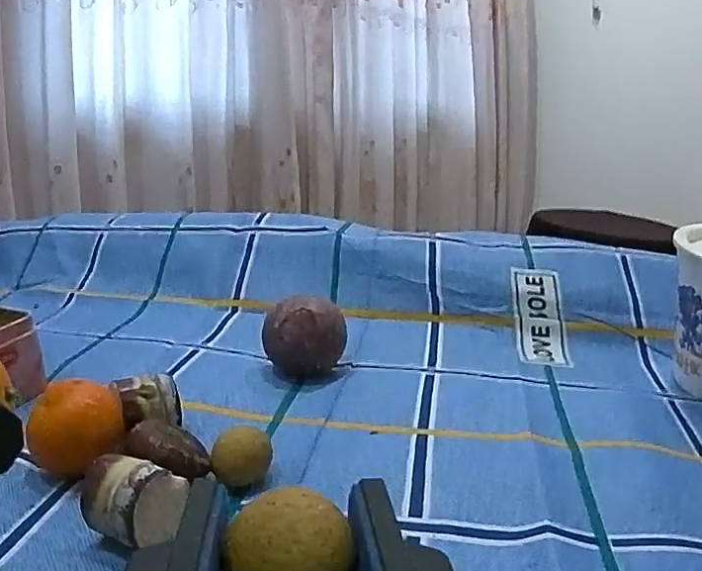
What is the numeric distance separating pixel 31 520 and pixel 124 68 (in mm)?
1299

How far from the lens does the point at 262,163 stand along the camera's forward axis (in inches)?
61.38

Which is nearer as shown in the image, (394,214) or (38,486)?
(38,486)

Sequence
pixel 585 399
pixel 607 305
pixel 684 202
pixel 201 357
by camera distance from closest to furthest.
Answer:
pixel 585 399
pixel 201 357
pixel 607 305
pixel 684 202

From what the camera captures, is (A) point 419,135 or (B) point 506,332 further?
(A) point 419,135

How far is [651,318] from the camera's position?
1.359ft

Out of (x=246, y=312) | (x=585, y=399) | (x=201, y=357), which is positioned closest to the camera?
(x=585, y=399)

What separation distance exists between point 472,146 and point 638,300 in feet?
6.11

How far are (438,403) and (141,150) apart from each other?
4.033ft

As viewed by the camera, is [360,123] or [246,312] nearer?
[246,312]

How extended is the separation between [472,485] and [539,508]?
0.03 m

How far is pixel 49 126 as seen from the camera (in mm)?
1128

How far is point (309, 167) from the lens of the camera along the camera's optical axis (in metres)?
1.65

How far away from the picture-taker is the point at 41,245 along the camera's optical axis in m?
0.55

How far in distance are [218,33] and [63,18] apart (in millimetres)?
427

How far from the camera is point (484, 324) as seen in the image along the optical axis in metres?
0.43

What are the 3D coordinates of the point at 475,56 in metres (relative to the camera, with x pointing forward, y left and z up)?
(2.148, -0.480, 0.861)

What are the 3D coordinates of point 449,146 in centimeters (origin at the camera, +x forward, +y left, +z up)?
(216.3, -36.4, 50.6)

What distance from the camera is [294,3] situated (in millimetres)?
1504

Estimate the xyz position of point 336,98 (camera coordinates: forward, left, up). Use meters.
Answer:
(1.691, 0.033, 0.538)

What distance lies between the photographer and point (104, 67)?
1.22 meters

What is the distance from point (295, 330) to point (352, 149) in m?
1.50

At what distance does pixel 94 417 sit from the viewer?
0.799ft
